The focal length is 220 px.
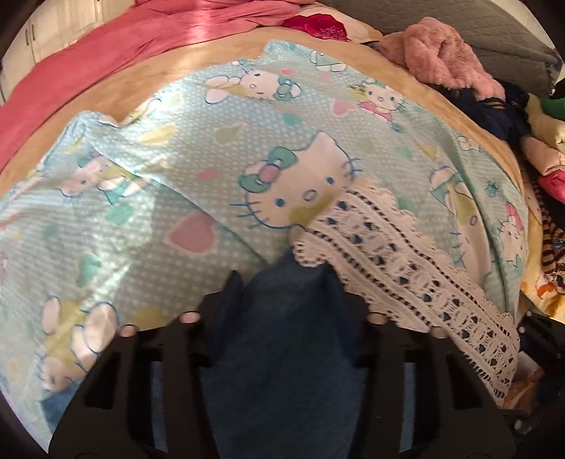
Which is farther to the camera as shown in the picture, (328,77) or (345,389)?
(328,77)

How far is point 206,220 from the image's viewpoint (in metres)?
0.134

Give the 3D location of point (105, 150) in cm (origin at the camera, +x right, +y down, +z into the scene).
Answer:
(-17.5, -7.4, 15.2)

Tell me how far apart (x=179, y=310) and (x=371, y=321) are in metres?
0.095

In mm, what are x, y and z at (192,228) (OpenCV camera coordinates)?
(-57, 2, 130)

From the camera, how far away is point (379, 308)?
0.106 metres

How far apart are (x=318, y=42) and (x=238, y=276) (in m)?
0.680

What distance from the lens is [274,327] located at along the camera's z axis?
96mm

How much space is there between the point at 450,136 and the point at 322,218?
0.246m

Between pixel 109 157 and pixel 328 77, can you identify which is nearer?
pixel 109 157

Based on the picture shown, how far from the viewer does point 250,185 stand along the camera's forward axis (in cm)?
14.9

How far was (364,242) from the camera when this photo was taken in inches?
4.74

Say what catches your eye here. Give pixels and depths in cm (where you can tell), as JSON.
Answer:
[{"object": "fluffy pink garment", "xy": [441, 57]}, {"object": "pink blanket", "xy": [105, 53]}, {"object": "cat-print sheet", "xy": [211, 148], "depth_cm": 16.7}, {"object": "white lace hem band", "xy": [405, 261]}]

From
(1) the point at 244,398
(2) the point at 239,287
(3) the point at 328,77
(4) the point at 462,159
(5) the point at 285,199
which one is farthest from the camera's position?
(3) the point at 328,77

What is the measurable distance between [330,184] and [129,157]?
0.581 feet

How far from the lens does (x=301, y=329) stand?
0.317 ft

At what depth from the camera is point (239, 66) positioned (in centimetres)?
25.2

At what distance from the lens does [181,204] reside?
0.138 m
